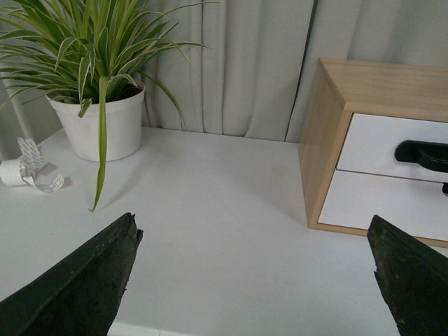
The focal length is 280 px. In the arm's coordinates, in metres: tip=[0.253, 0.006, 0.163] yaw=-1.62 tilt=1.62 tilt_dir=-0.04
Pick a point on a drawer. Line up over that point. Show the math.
Drawer: pixel (374, 143)
Going straight down, the gripper lands: below the picture
Offset right in the picture ≈ 0.181 m
Offset up in the picture ≈ 0.244 m
Picture right, in the arm's axes = (cos(yaw), sin(yaw)) = (cos(-1.62), sin(-1.62)) = (-0.049, -0.999)
Picture up, in the arm's axes = (-sin(yaw), cos(yaw)) = (0.999, -0.049)
Move = offset right × picture right + offset up × picture up = 0.181 × (-0.049, -0.999) + 0.244 × (0.999, -0.049) = (0.235, -0.193) m
New position = tip + move = (0.253, 0.006) + (0.235, -0.193) = (0.488, -0.187) m
Distance to move = √(0.235² + (-0.193)²) = 0.304 m
Lined up to begin with (within 0.02 m)? 0.304 ≥ 0.02, so no
